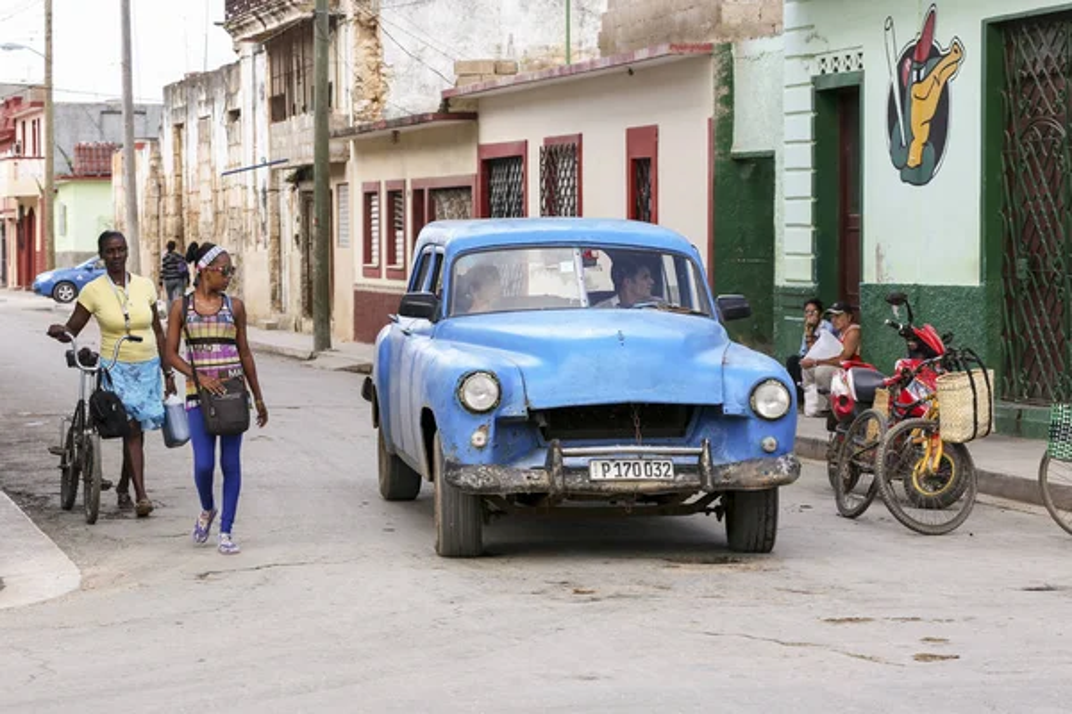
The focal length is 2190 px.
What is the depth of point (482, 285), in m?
12.375
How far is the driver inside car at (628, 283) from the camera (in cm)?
1231.2
